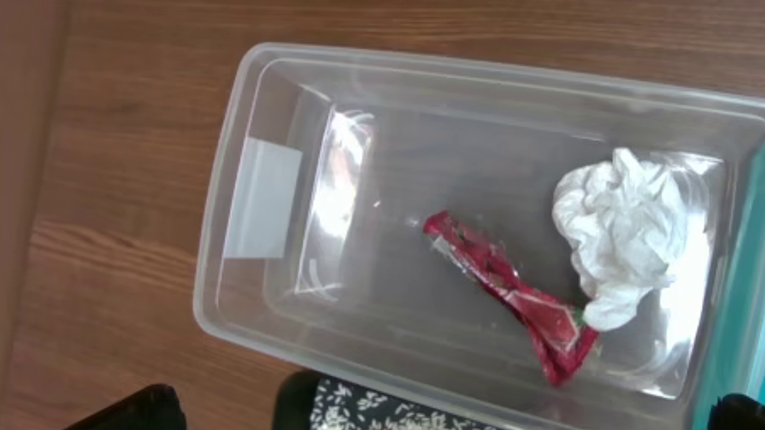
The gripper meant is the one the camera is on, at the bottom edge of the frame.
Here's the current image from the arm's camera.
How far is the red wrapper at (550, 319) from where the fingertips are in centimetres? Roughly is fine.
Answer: 26
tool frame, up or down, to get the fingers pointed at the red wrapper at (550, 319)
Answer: down
